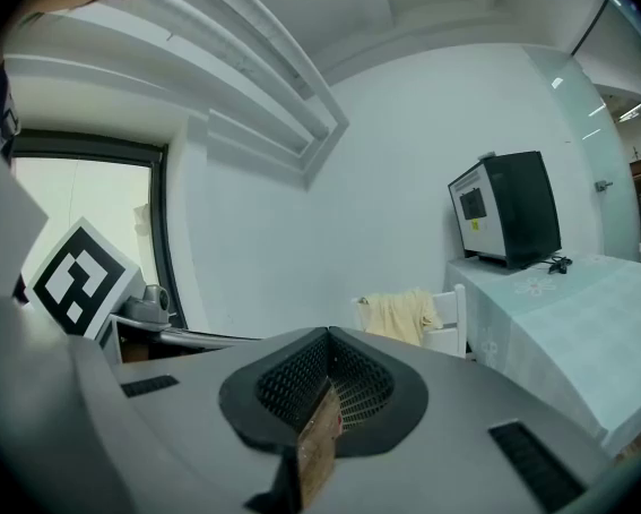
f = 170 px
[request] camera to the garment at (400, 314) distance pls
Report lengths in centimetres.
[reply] About 45.6 centimetres.
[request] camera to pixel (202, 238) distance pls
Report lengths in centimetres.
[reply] About 56.3 centimetres.
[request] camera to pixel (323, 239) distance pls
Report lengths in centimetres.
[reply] About 144.2 centimetres.
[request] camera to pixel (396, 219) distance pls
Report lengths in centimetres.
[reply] About 114.1 centimetres.
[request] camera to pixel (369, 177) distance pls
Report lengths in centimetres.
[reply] About 118.5 centimetres.
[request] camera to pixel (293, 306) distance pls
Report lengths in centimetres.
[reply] About 105.5 centimetres.
